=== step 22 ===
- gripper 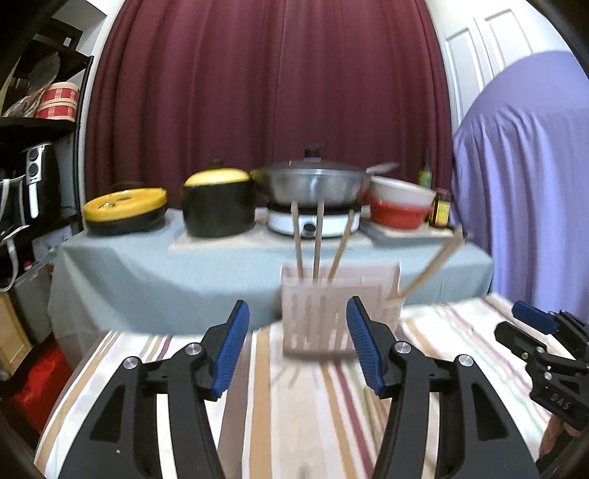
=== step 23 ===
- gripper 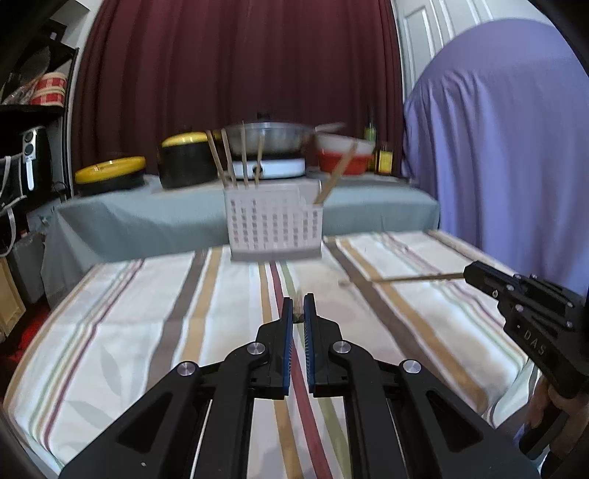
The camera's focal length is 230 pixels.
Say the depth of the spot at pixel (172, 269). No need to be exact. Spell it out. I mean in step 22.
Forty-five centimetres
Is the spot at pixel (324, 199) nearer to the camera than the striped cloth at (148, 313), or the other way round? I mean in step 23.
The striped cloth at (148, 313)
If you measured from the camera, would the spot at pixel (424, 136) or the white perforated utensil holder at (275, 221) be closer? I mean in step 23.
The white perforated utensil holder at (275, 221)
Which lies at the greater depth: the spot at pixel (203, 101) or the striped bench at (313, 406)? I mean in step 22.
The spot at pixel (203, 101)
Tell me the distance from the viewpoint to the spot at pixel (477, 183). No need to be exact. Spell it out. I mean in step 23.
Fifty-six centimetres
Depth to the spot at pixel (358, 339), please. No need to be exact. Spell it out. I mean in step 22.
Ten centimetres
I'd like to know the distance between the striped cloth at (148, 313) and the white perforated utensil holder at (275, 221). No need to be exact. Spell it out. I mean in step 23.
Twenty-seven centimetres
